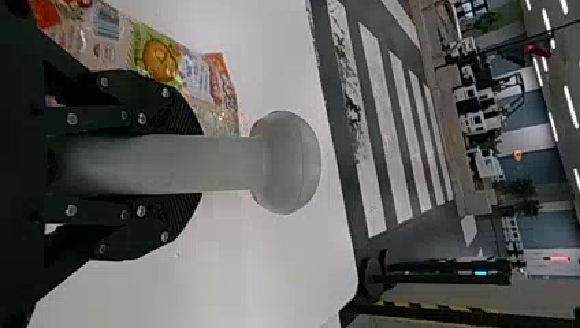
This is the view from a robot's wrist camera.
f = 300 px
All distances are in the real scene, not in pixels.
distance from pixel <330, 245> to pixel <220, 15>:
420 mm
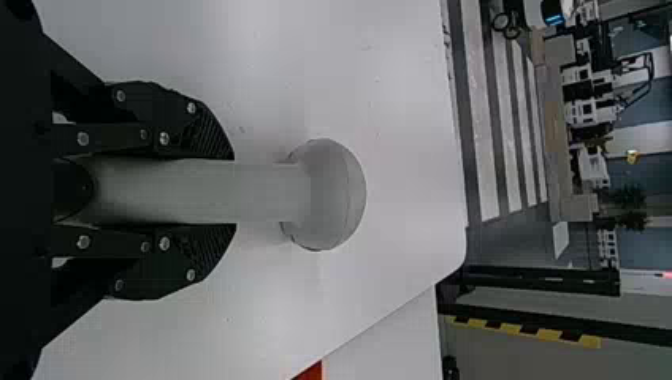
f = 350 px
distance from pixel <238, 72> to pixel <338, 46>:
118 mm
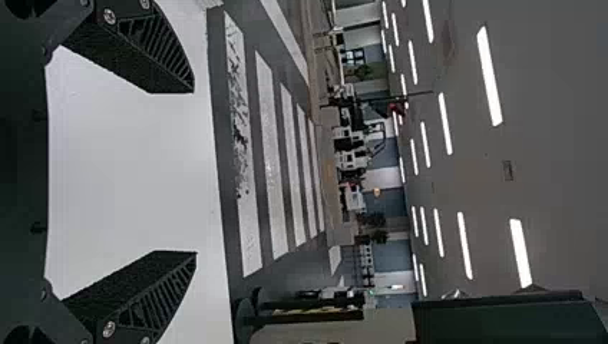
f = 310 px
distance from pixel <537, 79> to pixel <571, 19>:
621 mm
